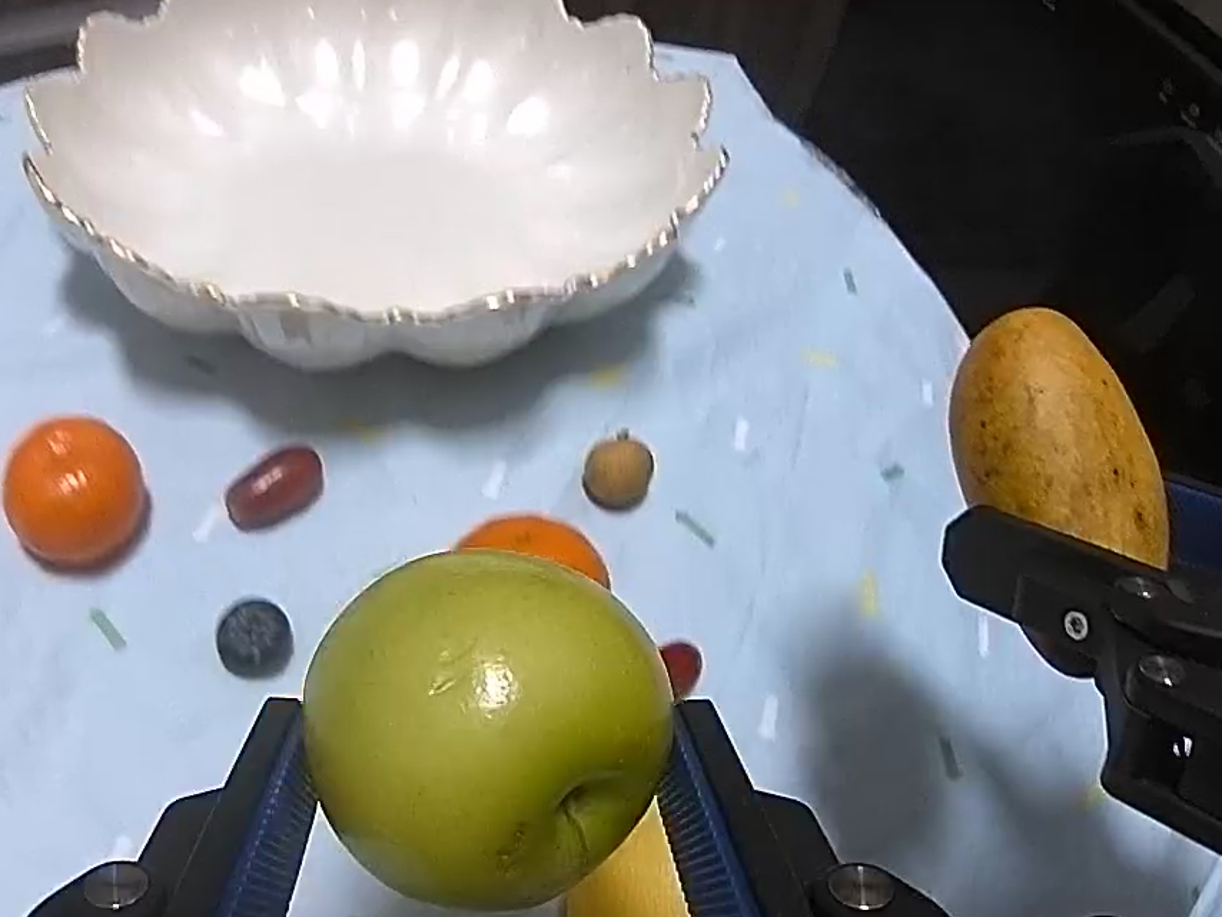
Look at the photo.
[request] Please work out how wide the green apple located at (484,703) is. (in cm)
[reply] approx. 4.5 centimetres
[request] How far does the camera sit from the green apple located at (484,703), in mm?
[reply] approx. 95 millimetres
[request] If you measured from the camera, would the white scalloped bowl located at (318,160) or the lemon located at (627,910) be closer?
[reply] the lemon
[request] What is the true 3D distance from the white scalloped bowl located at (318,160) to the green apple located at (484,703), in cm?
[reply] approx. 35.0 centimetres
